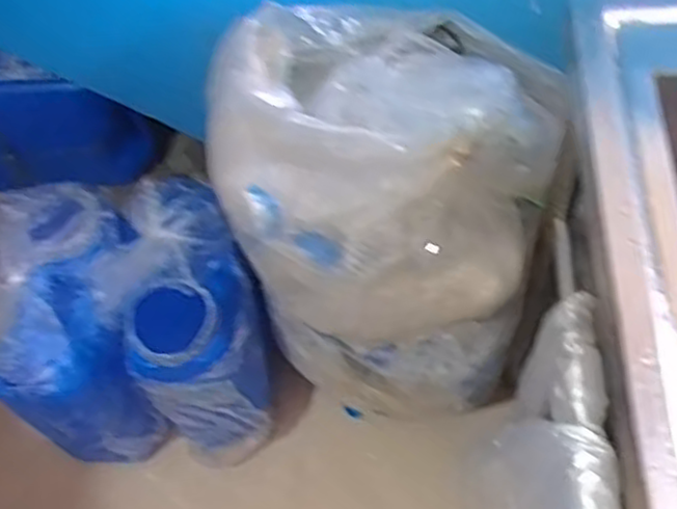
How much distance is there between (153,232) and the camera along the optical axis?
1133 mm

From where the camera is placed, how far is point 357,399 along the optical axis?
4.655 feet

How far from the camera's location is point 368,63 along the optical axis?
978 mm

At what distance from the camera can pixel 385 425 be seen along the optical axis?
141.5 centimetres

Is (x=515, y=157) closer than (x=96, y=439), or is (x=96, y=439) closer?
(x=515, y=157)

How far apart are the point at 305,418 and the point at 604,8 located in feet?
3.180

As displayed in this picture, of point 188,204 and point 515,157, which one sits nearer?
point 515,157

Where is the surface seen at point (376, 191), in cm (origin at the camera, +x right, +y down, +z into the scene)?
(4.0, -6.6, 81.6)

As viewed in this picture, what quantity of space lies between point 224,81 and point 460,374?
0.496 meters

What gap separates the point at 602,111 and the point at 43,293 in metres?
0.865

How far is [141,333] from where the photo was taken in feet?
3.721

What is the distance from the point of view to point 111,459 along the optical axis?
143.1 centimetres

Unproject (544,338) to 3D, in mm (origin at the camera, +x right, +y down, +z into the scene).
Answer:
(242, 98, 905)

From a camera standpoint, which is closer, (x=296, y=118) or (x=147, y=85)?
(x=296, y=118)

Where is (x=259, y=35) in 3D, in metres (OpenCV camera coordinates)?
(-0.094, -0.259, 0.922)

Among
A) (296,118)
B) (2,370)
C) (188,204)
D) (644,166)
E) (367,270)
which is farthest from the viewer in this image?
(188,204)

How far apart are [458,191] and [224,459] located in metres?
0.861

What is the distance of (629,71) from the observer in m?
0.661

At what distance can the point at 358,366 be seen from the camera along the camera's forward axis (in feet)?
3.607

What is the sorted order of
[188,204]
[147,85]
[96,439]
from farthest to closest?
[147,85], [96,439], [188,204]

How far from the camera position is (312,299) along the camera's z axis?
96.1 centimetres

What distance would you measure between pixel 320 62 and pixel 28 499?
3.338 ft

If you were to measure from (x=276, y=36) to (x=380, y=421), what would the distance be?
2.481 feet
